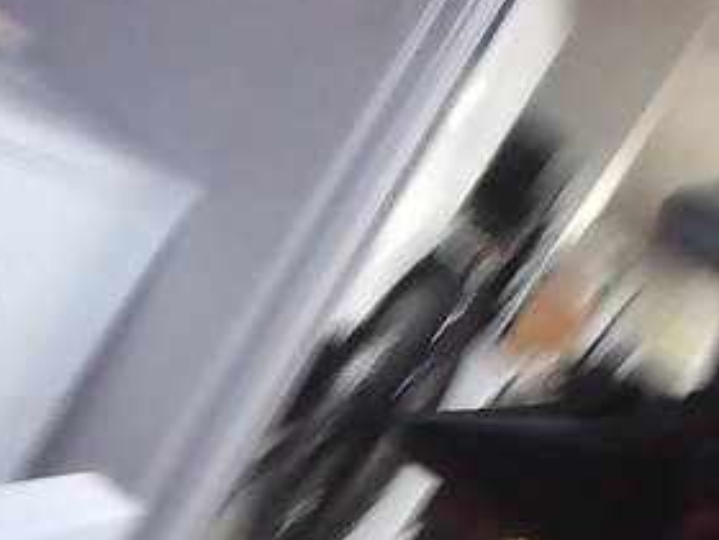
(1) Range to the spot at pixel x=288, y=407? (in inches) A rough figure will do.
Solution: 54 inches.
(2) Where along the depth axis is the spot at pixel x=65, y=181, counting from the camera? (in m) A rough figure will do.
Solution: 0.79 metres.
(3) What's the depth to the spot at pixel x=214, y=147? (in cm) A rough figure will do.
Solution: 96 centimetres.
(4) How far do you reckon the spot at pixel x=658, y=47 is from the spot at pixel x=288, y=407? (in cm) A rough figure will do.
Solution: 341 centimetres.
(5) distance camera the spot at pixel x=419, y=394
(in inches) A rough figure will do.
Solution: 54 inches.
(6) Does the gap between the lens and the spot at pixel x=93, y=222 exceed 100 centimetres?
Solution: No.
